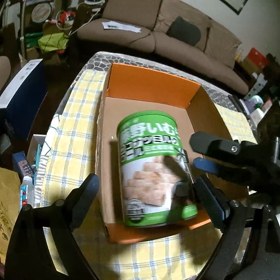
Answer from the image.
[request] Which is farther out, the spot at pixel (x=85, y=200) or the cardboard box @ (x=148, y=86)? Tell me briefly.
[reply] The cardboard box @ (x=148, y=86), I'd say.
[request] Which is farther out, the spot at pixel (x=136, y=180) or the spot at pixel (x=36, y=116)? Tell me briefly.
[reply] The spot at pixel (x=36, y=116), I'd say.
[request] Which is farther out, the spot at pixel (x=153, y=127) or the spot at pixel (x=175, y=54)? Tell me briefly.
[reply] The spot at pixel (x=175, y=54), I'd say.
[request] Which is farther out, the spot at pixel (x=71, y=37) or the spot at pixel (x=186, y=88)? Tell me briefly.
[reply] The spot at pixel (x=71, y=37), I'd say.
